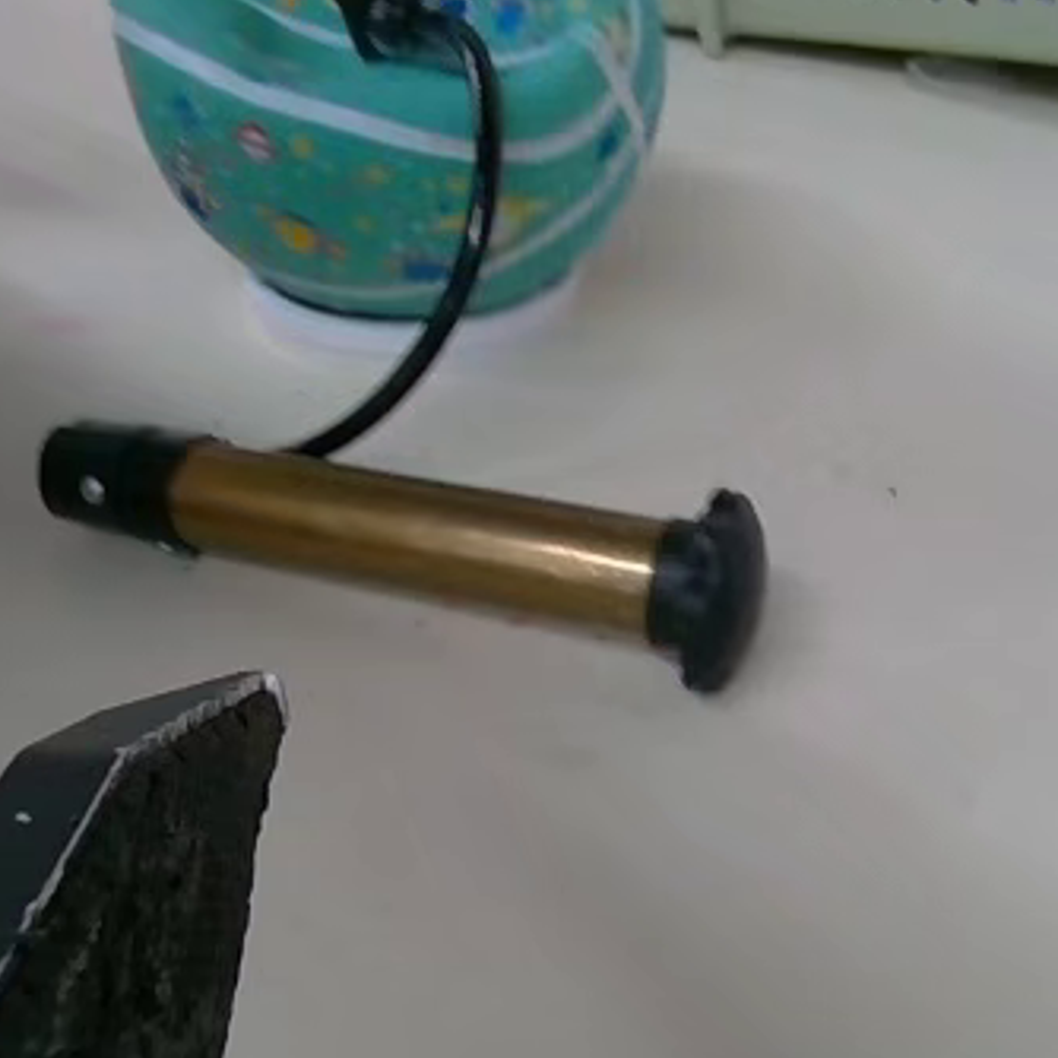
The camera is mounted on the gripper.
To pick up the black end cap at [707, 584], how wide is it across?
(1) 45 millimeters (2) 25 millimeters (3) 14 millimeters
2
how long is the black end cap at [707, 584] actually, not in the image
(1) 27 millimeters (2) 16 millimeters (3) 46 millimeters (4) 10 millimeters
3
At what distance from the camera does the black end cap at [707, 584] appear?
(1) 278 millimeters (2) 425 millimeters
1
